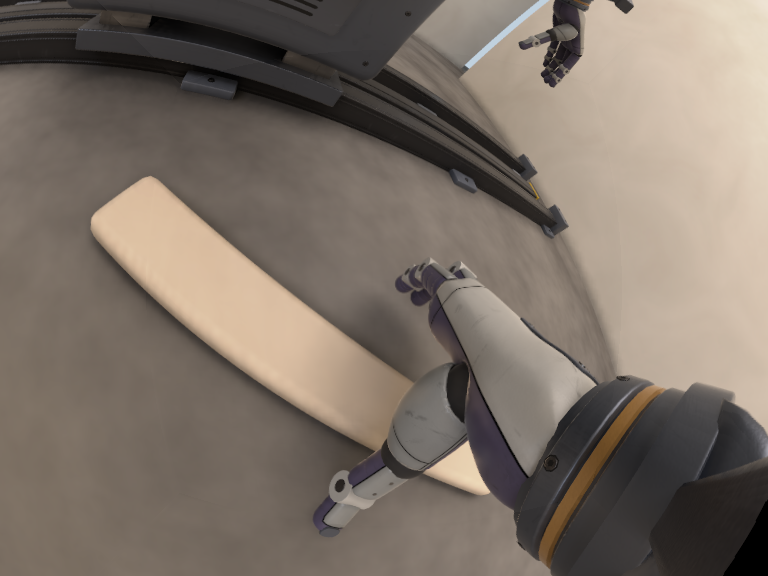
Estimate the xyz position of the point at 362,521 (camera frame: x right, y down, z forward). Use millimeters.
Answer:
(-14, 152, 156)

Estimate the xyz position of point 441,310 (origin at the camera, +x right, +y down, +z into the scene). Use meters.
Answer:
(0.024, 0.009, 0.125)

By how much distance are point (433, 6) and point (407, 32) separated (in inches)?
1.46

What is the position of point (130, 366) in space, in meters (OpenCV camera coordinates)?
(-0.136, 0.042, 0.119)

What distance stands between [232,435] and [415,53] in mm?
1359

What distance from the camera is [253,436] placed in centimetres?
14.6

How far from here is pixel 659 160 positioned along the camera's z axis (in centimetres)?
61.0

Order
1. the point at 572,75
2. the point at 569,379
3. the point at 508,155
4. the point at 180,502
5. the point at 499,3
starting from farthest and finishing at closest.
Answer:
the point at 499,3
the point at 572,75
the point at 508,155
the point at 180,502
the point at 569,379

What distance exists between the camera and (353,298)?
0.237 m

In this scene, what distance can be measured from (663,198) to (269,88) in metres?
1.039

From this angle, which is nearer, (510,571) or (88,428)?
(88,428)

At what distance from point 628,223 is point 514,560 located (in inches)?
37.13

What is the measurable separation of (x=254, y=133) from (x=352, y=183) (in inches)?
4.51

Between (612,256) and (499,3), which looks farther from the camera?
(499,3)

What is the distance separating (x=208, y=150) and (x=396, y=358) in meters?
0.235

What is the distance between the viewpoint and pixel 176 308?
13.5 centimetres

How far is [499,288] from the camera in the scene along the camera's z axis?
1.326 ft

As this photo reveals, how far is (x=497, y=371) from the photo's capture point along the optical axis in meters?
0.080

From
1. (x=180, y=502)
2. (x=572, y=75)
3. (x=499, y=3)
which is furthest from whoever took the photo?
(x=499, y=3)

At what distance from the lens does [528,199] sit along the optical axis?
62.1cm

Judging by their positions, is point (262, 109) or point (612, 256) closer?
point (262, 109)

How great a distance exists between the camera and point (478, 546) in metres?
0.192

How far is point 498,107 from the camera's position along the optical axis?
3.601 feet
